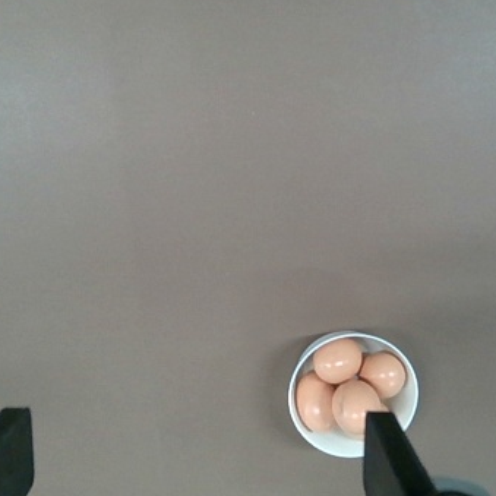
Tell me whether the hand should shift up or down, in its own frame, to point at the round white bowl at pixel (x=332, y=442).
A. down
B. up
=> A. down
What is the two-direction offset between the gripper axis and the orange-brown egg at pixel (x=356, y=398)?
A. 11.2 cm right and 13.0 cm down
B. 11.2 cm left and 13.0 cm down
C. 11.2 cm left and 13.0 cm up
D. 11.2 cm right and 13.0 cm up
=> A. 11.2 cm right and 13.0 cm down
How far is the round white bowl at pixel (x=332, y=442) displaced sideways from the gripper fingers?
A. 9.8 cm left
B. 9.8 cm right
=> B. 9.8 cm right
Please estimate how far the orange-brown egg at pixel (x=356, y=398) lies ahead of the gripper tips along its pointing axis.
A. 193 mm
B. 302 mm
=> B. 302 mm
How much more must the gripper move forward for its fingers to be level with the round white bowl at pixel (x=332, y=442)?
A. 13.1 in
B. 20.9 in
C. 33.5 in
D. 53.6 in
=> A. 13.1 in
